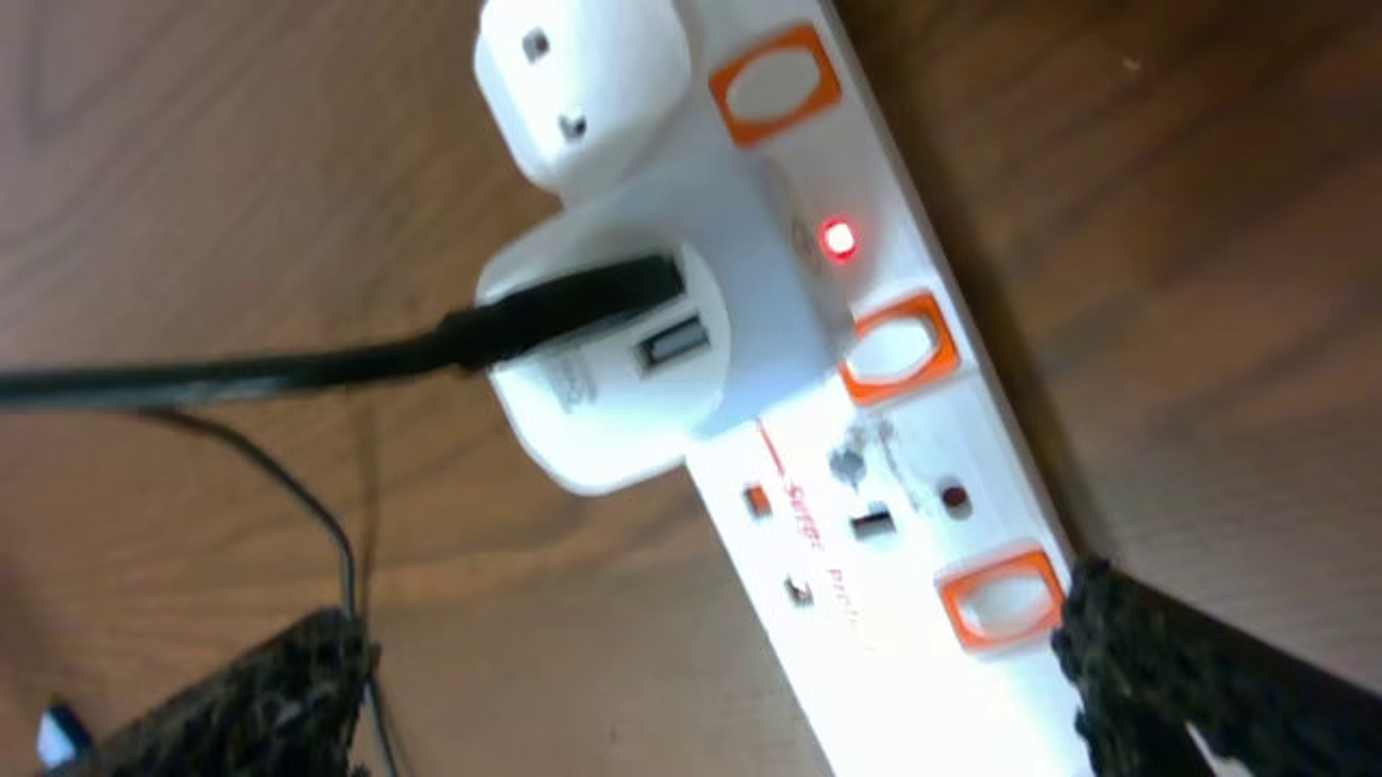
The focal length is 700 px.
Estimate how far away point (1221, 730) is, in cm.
6.6
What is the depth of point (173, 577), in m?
0.345
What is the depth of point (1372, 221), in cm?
11.4
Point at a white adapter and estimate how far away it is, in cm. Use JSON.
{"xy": [635, 389], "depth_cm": 11.7}
